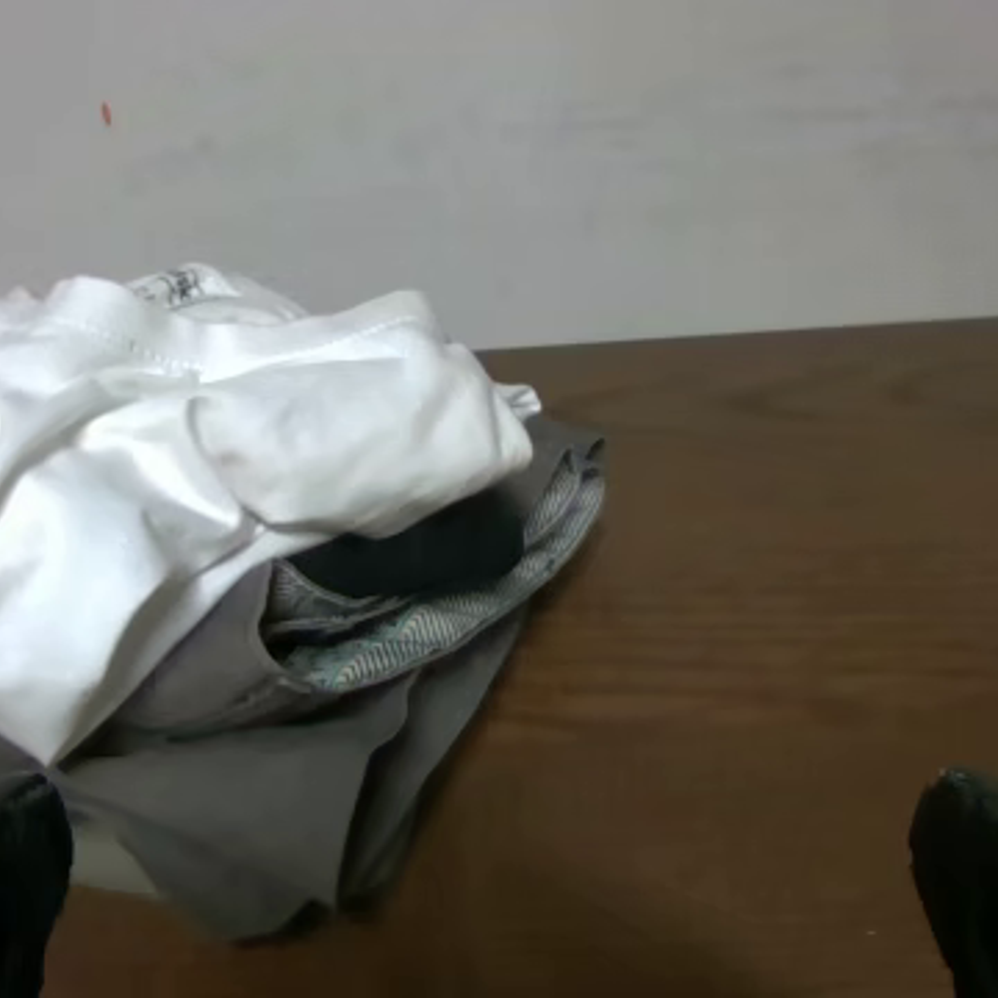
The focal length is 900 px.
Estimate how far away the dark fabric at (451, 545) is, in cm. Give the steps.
Actual span: about 6.8 cm
Edge pixels: (325, 586), (521, 524)
Span in the image = sqrt((521 - 325)^2 + (586 - 524)^2) = 206 px
Depth = focal length * actual span / span in the image = 900 * 6.8 / 206 = 29.7 cm
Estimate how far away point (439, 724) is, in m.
0.289
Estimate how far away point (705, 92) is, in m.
0.544
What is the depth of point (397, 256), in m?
0.588
